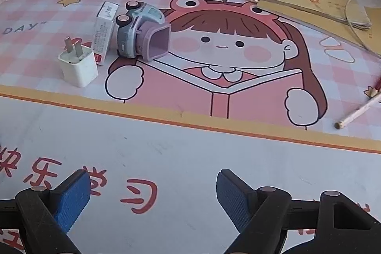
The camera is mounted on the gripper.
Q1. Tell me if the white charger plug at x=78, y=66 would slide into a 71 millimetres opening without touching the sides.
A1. yes

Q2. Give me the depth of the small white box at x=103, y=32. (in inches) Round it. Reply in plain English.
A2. The small white box at x=103, y=32 is at a depth of 10 inches.

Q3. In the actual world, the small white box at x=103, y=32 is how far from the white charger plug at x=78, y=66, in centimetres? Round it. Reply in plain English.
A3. distance from the small white box at x=103, y=32 to the white charger plug at x=78, y=66 is roughly 4 centimetres

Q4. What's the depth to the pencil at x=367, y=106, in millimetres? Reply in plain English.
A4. Relative to the camera, the pencil at x=367, y=106 sits at a depth of 223 millimetres.

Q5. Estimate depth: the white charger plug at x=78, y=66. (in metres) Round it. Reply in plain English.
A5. The camera sees the white charger plug at x=78, y=66 at a depth of 0.25 metres.

